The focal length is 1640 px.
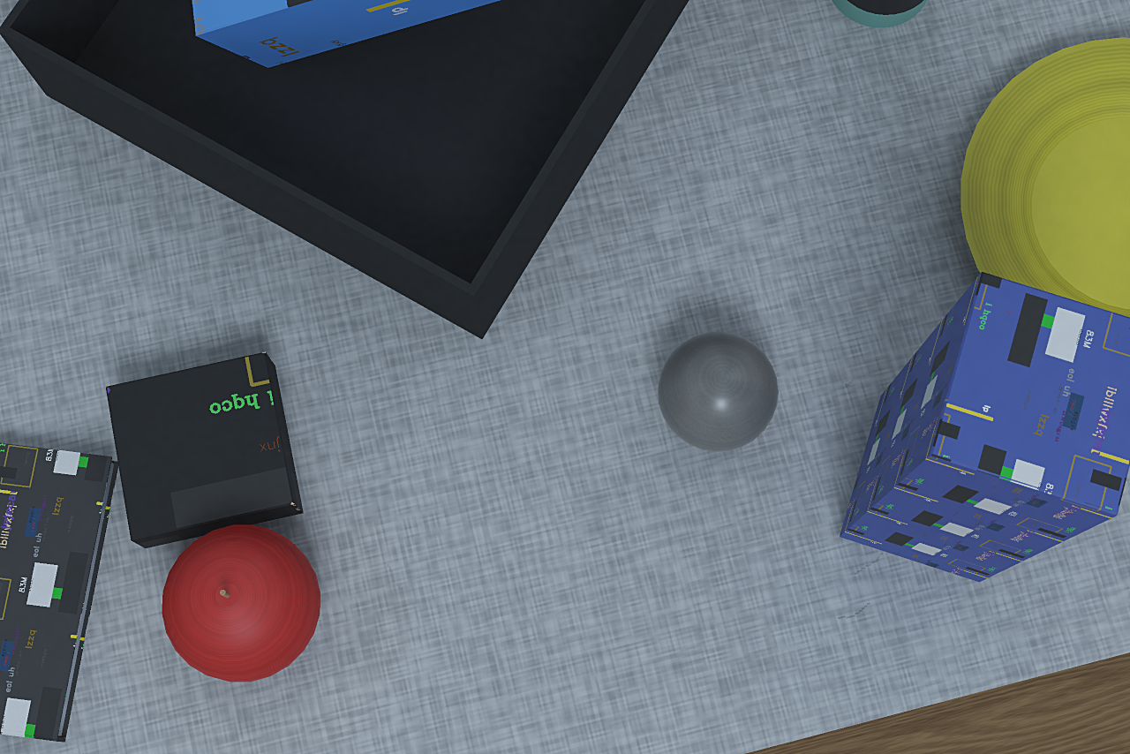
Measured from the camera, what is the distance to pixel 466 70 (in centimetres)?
84.3

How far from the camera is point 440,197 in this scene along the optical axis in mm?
826

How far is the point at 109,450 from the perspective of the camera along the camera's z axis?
2.619ft

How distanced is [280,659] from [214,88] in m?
0.299

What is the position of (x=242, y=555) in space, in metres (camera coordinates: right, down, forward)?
(-0.142, 0.079, 0.724)

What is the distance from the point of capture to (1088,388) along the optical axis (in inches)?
23.48

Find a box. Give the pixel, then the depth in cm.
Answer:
[998, 433], 59.2 cm

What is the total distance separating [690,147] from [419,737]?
0.322 m

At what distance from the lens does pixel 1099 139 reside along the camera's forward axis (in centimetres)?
83.2

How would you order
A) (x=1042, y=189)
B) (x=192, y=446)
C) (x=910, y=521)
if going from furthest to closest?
(x=1042, y=189) > (x=192, y=446) > (x=910, y=521)

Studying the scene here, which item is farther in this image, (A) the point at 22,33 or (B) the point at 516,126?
(B) the point at 516,126

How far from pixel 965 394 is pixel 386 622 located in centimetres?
31.3

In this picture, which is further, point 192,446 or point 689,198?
point 689,198

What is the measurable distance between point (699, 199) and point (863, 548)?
19.2cm

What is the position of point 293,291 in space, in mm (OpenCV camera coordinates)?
(-135, -42, 817)

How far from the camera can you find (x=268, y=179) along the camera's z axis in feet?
2.467

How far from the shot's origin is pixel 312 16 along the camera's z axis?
30.41 inches

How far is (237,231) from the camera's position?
2.707 ft
